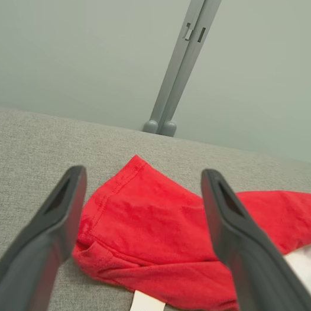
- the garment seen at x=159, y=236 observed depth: 0.253 m
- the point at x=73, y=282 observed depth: 0.196 m
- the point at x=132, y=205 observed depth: 0.268 m
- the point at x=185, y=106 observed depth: 0.777 m
